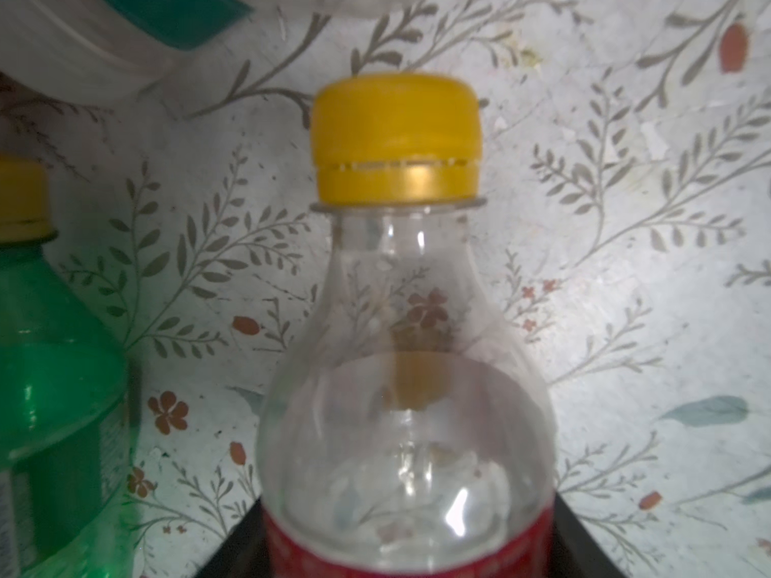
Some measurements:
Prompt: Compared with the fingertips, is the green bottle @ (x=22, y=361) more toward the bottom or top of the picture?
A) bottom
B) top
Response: B) top

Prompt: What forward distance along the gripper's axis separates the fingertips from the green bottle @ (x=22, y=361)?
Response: 0.7 cm

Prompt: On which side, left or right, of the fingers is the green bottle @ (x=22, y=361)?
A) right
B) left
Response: B) left

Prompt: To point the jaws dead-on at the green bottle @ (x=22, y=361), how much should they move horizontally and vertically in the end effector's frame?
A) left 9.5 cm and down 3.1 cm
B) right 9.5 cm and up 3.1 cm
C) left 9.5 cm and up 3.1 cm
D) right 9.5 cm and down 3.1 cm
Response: C) left 9.5 cm and up 3.1 cm

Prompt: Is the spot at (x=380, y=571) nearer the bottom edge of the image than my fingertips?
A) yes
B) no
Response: A) yes

